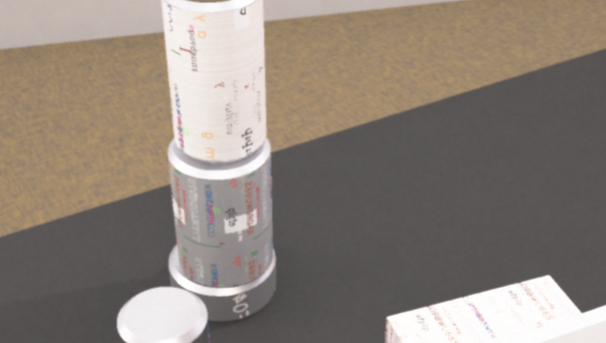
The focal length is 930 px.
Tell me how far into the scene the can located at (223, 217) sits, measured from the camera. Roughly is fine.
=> 66 centimeters
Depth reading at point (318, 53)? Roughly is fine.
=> 254 centimeters
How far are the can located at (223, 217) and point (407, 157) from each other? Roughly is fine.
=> 30 centimeters
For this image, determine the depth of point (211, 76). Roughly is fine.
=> 61 centimeters
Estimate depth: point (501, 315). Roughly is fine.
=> 63 centimeters
